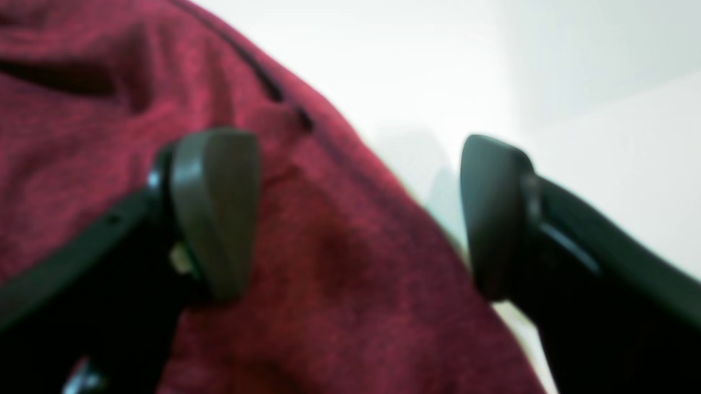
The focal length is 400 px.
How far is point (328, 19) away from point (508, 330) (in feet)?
0.37

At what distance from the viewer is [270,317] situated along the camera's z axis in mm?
97

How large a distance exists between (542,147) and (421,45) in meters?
0.05

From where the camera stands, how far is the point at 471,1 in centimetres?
14.0

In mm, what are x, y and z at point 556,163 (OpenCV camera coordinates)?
(67, -11, 126)

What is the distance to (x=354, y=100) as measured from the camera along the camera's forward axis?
12.9 cm

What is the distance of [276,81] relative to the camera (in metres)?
0.11

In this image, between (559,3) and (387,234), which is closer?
(387,234)

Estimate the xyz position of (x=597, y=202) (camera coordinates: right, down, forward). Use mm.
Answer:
(78, 2, 124)

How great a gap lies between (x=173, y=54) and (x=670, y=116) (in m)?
0.16

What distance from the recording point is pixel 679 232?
12.2cm

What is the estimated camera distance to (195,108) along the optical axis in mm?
109

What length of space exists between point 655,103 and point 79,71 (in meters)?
0.18

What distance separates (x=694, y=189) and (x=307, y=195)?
12.5 centimetres

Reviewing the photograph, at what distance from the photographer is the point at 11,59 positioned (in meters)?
0.11

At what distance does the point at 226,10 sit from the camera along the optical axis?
136mm

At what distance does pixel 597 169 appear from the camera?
12.6 centimetres

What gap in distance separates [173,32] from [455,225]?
0.10 metres

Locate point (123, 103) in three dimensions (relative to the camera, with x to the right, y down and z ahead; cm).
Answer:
(-6.5, -2.7, 11.4)
